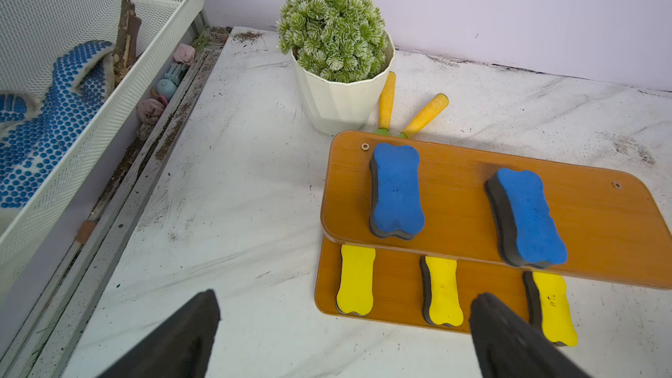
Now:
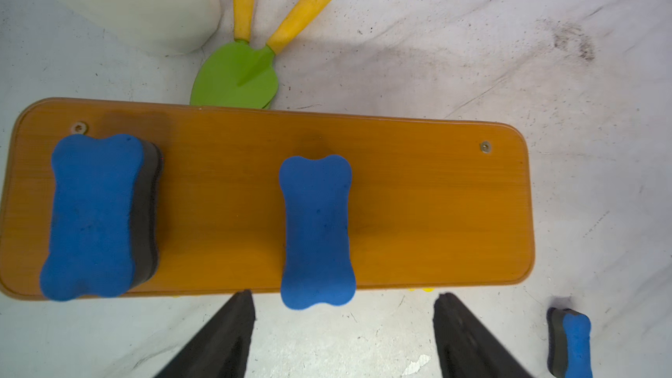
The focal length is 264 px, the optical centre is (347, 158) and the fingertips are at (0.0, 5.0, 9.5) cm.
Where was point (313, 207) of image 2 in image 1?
[524, 197]
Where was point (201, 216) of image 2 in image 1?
[438, 204]
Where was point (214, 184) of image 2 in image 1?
[443, 186]
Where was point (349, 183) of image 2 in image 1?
[542, 186]
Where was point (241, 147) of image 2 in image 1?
[455, 166]
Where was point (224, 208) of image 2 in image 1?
[451, 201]
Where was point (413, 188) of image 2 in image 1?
[574, 206]
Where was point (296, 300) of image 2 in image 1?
[528, 254]
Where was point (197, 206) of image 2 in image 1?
[435, 197]
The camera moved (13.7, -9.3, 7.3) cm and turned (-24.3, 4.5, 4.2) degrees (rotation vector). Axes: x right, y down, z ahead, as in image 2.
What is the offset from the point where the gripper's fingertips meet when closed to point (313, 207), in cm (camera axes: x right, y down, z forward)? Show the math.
Match in image 1: (524, 197)
Lens distortion: small
Corrected for the turn = (524, 197) rotated by (24.3, -4.5, -4.2) degrees = (499, 71)
Shift in x = 499 - 313 = 186 px
Pixels from centre = 499 - 347 = 152 px
Depth = (focal length * move right - pixels from centre * move ahead) / shift = (264 * 13.7 - 152 * 7.3) / 186 = (3616.8 - 1109.6) / 186 = 2507.2 / 186 = 13.5 cm
Right of the camera = (x - centre x) * depth / focal length = (313 - 347) * 13.5 / 264 = -1.7 cm
Down from the camera = (y - centre y) * depth / focal length = (207 - 158) * 13.5 / 264 = 2.5 cm
Offset = (right, down, depth) - fingertips = (-1.7, 2.5, 13.5) - (0.0, 5.0, 9.5) = (-1.7, -2.5, 4.0) cm
Between the fingers? no
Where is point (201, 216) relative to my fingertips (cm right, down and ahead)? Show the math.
Match in image 1: (438, 204)
Lens distortion: small
Corrected for the turn = (438, 204) rotated by (24.3, -4.5, -4.2) degrees = (416, 84)
Shift in x = 416 - 201 = 215 px
Pixels from centre = 416 - 347 = 69 px
Depth = (focal length * move right - pixels from centre * move ahead) / shift = (264 * 13.7 - 69 * 7.3) / 215 = (3616.8 - 503.7) / 215 = 3113.1 / 215 = 14.5 cm
Right of the camera ~ -8.0 cm
Down from the camera ~ 3.0 cm
Offset = (right, down, depth) - fingertips = (-8.0, 3.0, 14.5) - (0.0, 5.0, 9.5) = (-8.0, -2.0, 5.0) cm
Between the fingers? no
